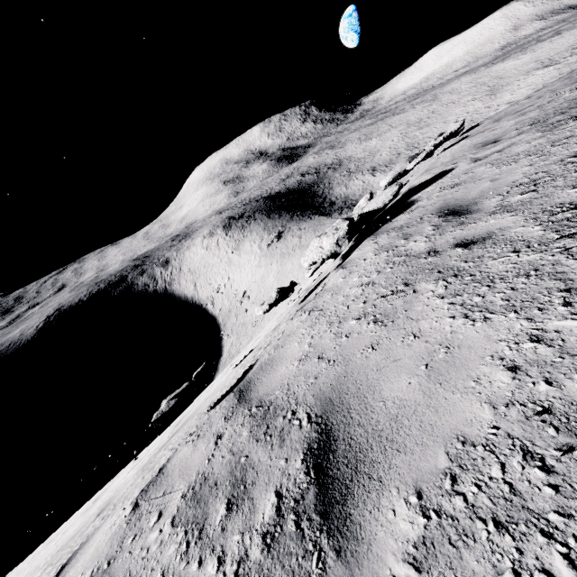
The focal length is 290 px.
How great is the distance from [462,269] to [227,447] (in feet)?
9.21

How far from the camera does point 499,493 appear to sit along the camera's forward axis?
4.03 feet

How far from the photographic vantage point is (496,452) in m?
1.36

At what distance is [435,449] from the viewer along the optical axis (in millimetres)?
1530

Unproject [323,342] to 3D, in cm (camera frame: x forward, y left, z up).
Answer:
(321, -39, -60)

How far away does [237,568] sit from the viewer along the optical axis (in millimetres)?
1588

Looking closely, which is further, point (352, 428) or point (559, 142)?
point (559, 142)

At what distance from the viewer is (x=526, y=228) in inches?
113

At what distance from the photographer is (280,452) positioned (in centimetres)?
215

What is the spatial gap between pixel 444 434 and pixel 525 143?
6.16 m

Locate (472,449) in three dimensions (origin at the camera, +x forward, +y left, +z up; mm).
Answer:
(1430, -914, -797)

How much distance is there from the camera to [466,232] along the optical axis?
3555 mm

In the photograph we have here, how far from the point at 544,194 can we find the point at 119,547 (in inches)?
206

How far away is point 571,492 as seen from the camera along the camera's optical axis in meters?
1.11

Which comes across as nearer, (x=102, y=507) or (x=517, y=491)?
(x=517, y=491)

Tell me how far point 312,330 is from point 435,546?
8.24 feet

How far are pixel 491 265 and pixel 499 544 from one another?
7.34 ft

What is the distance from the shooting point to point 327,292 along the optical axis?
448 centimetres

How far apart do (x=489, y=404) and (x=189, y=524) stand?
2.11 m

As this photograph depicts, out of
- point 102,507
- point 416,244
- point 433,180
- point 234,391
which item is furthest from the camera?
point 433,180

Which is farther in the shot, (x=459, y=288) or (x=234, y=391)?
(x=234, y=391)

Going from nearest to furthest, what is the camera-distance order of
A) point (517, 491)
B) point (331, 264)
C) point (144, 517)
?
1. point (517, 491)
2. point (144, 517)
3. point (331, 264)

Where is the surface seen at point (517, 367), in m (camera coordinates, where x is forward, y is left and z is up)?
(1.66, -1.32, -0.45)
